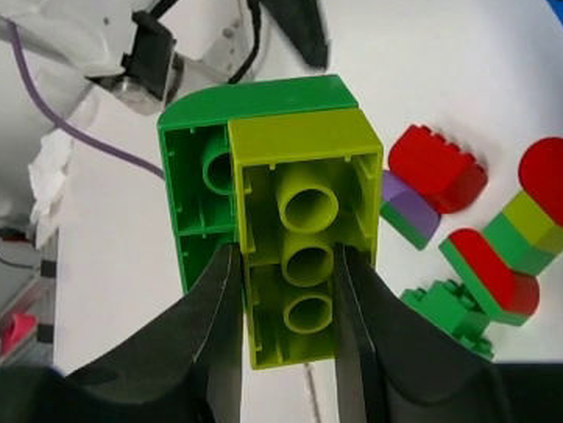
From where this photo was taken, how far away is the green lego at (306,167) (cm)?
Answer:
approximately 13.3 cm
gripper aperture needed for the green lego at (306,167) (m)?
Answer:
approximately 0.031 m
